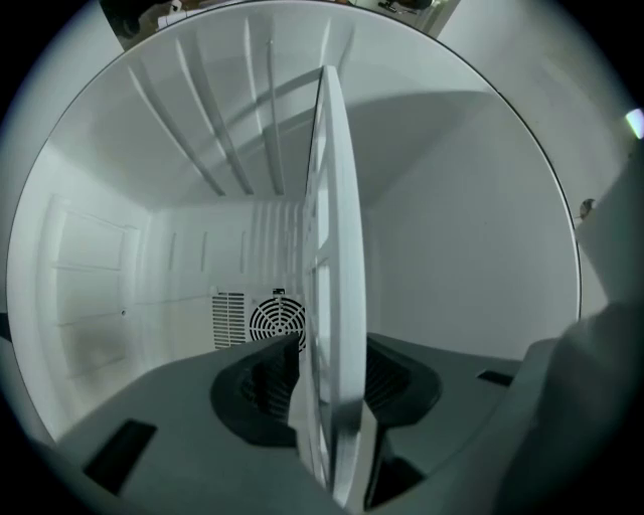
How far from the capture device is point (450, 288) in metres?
0.101

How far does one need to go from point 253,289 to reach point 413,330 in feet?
0.648

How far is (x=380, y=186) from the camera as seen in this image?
16.8cm

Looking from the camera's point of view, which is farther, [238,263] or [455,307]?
[238,263]

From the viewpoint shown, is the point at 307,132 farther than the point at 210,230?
No

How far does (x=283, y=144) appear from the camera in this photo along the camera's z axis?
0.112 m

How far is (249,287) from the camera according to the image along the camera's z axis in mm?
188

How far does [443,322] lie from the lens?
0.340ft

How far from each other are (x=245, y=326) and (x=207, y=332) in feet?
0.207

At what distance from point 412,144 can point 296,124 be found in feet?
0.323

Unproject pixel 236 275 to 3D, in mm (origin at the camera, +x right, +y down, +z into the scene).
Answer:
(-115, 23, 188)

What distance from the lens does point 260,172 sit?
0.474 feet

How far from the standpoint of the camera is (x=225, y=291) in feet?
0.604

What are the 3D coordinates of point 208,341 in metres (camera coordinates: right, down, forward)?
(-0.163, 0.120, 0.171)

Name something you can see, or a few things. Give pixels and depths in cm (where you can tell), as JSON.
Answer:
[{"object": "white wire shelf", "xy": [338, 250]}, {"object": "round fan grille", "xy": [277, 320], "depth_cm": 17.8}]

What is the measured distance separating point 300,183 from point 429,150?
13.9cm

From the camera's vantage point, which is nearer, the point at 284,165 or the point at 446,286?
the point at 446,286

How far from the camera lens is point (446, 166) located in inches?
3.69
